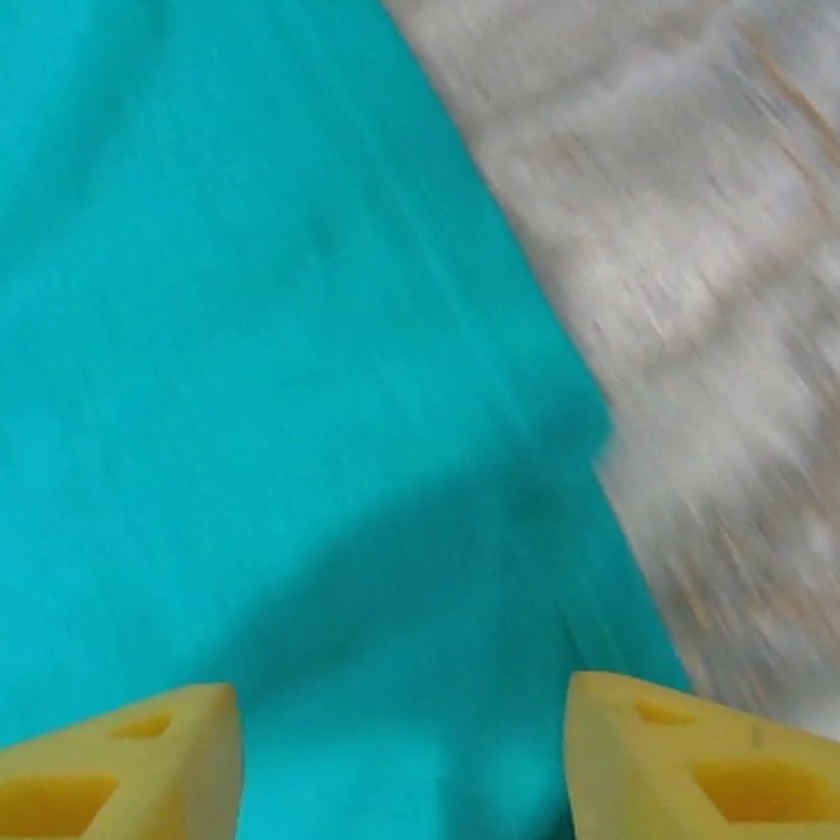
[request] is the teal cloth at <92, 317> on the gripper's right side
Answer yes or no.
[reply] No.
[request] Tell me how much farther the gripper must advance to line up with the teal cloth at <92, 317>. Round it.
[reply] Approx. 5 inches.
